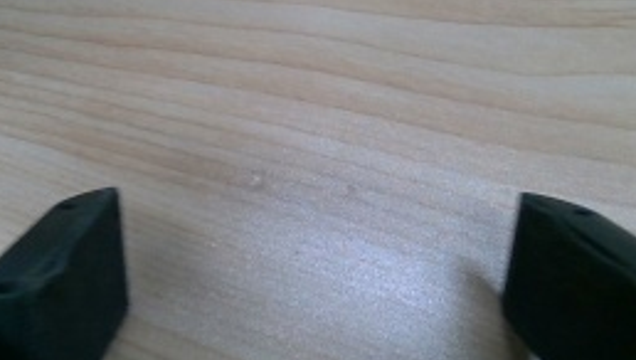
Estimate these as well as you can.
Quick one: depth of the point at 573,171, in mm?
122 millimeters.
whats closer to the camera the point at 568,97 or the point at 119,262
The point at 119,262.
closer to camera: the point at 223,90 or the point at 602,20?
The point at 223,90.
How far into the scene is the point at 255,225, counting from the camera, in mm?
108 millimeters.
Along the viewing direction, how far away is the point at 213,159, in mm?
116 millimeters.
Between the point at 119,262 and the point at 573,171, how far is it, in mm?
96 millimeters.
